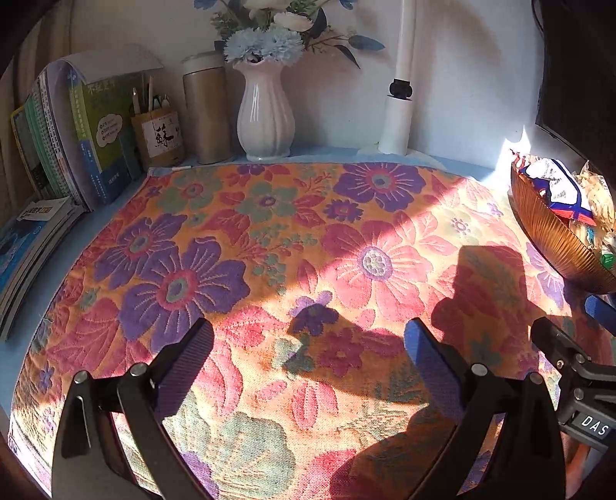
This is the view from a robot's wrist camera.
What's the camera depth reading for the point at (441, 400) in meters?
0.066
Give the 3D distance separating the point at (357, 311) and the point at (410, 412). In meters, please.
0.079
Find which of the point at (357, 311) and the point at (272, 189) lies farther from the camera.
point at (272, 189)
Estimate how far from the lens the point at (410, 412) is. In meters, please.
0.108
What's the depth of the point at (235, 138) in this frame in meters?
0.367
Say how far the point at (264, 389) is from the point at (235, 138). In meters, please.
0.388
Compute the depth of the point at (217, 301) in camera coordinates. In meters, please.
0.164
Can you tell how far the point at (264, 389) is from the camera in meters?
0.122
